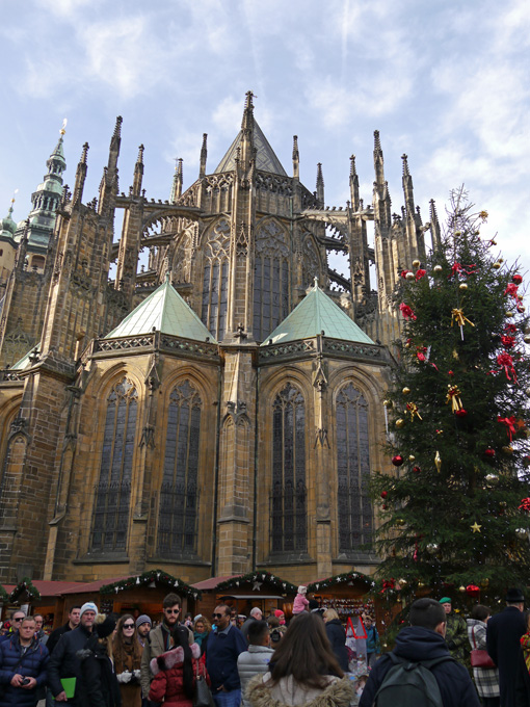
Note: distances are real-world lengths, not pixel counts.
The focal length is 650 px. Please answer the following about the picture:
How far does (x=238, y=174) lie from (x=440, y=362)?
19794mm

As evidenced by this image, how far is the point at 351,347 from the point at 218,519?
8790mm

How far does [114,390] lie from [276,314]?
1022cm

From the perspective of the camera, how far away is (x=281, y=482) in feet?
80.9

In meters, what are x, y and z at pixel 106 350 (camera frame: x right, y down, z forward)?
(-6.39, -0.10, 26.25)

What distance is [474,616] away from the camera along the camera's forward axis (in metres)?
7.76

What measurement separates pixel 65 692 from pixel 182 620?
334 inches

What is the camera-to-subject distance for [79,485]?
24219 millimetres

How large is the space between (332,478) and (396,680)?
68.9 ft

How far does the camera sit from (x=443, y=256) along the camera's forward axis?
14.2m

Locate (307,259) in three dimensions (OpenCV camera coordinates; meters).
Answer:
(2.31, -5.16, 35.69)

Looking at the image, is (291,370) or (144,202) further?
(144,202)

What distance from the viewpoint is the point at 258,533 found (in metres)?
24.0

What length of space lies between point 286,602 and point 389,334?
14260mm

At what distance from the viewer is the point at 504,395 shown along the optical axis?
12773mm

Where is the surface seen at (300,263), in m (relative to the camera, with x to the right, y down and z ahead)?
(1.89, -4.75, 34.38)

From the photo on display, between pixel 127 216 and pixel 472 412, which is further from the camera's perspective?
pixel 127 216

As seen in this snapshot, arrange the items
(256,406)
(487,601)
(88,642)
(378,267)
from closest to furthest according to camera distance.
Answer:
(88,642) → (487,601) → (256,406) → (378,267)

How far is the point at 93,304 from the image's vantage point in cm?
2933

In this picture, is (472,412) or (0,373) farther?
(0,373)

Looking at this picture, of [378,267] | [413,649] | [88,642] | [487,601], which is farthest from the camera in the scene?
[378,267]

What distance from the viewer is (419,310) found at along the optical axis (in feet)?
45.5

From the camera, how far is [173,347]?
85.7 feet
